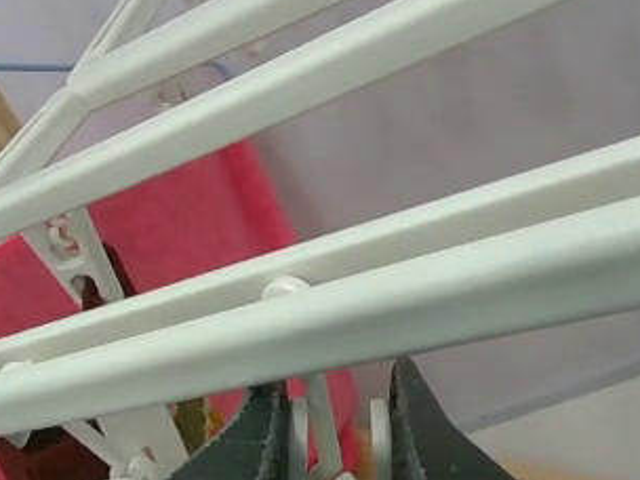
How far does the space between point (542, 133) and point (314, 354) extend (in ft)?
1.713

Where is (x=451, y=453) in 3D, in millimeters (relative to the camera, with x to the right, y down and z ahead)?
(16, 26, 98)

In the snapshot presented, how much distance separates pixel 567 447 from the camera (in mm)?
660

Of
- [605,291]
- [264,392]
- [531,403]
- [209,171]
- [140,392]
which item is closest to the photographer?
[605,291]

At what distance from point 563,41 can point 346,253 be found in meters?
0.491

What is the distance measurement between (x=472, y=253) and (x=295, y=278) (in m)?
0.039

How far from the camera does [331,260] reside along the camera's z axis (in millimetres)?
140

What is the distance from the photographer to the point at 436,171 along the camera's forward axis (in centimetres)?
62.4

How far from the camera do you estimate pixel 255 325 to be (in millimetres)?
132

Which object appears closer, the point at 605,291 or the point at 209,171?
the point at 605,291

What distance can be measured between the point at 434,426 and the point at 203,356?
0.151 ft

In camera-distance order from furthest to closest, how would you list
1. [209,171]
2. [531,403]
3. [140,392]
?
[531,403] > [209,171] > [140,392]

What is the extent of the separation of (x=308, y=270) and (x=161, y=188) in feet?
1.363

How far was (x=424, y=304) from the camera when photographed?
115 mm

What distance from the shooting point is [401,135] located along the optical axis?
610mm

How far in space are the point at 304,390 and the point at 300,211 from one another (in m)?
0.507

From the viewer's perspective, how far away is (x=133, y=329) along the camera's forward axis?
165 millimetres

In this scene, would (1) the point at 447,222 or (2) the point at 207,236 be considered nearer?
(1) the point at 447,222

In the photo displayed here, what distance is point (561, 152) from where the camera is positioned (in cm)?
62.0

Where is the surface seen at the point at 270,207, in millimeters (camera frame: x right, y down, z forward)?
(-35, -23, 598)

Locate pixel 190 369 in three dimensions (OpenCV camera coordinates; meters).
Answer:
(-0.022, 0.022, 0.141)

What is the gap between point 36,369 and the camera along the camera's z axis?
16.7 centimetres

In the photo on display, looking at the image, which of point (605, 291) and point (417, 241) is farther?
point (417, 241)
